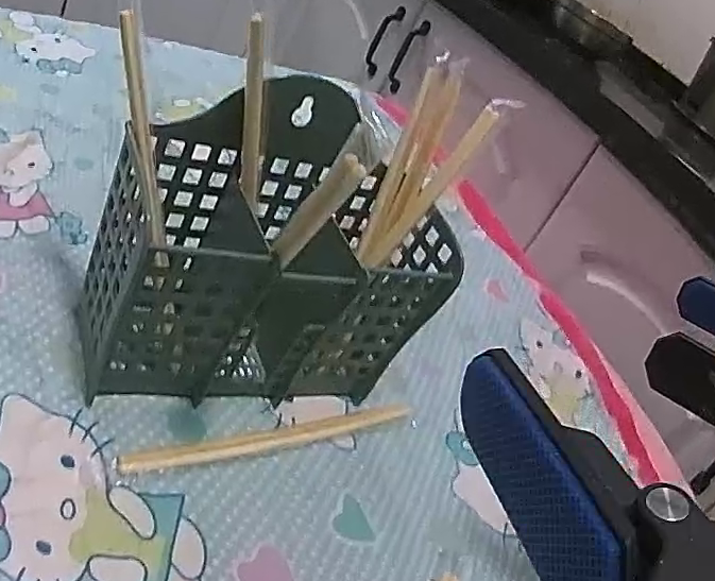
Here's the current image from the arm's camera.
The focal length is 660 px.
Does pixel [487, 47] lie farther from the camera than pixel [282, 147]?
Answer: Yes.
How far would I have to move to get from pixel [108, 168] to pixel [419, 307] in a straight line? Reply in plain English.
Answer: From pixel [108, 168] to pixel [419, 307] it is 10 in.
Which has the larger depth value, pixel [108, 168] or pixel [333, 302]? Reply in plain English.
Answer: In terms of distance to the camera, between pixel [108, 168] and pixel [333, 302] the larger belongs to pixel [108, 168].
